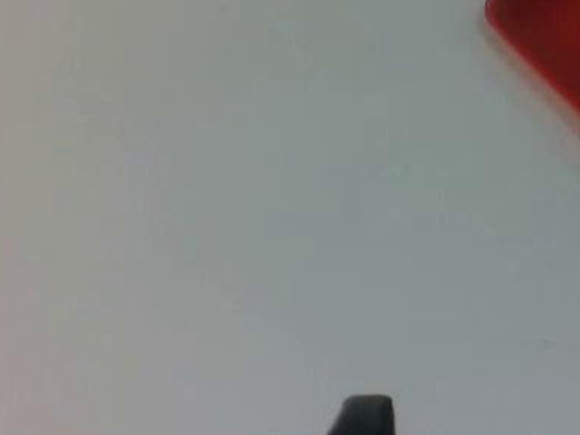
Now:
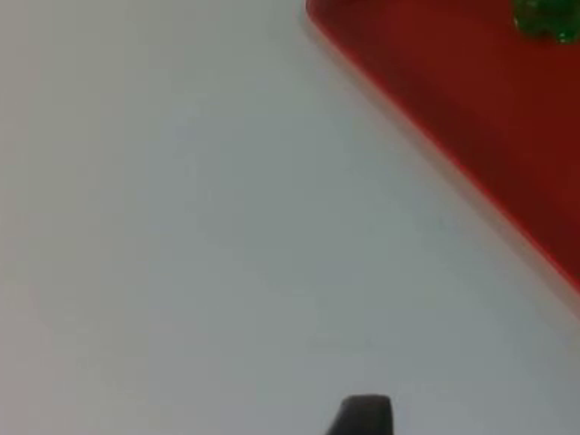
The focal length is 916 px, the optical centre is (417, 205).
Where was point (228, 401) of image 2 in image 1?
[408, 389]
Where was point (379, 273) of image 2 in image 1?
[556, 274]
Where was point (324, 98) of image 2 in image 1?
[501, 99]
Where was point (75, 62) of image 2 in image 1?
[269, 63]
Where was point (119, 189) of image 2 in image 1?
[308, 184]
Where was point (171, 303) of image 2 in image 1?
[356, 293]
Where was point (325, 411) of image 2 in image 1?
[502, 406]
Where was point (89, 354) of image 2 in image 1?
[281, 337]
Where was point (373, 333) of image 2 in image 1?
[549, 333]
